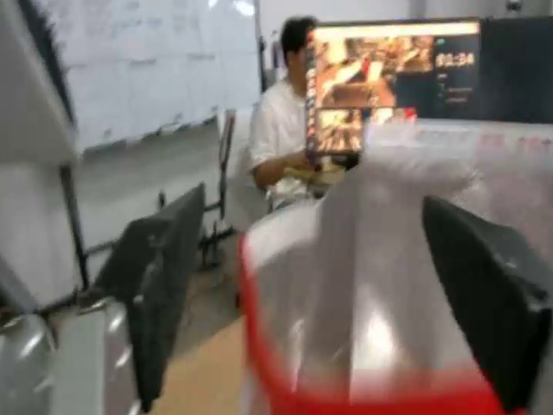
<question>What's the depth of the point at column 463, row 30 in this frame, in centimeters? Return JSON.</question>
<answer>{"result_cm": 139.8}</answer>
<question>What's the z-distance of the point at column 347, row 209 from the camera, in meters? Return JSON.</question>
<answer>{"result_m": 0.459}</answer>
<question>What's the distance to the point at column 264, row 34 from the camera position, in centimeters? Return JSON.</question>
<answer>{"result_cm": 338.2}</answer>
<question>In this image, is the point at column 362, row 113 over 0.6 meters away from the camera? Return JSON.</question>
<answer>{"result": true}</answer>
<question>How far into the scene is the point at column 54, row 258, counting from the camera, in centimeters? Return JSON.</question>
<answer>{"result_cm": 260.9}</answer>
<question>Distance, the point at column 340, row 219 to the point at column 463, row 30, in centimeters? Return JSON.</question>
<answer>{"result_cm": 125.0}</answer>
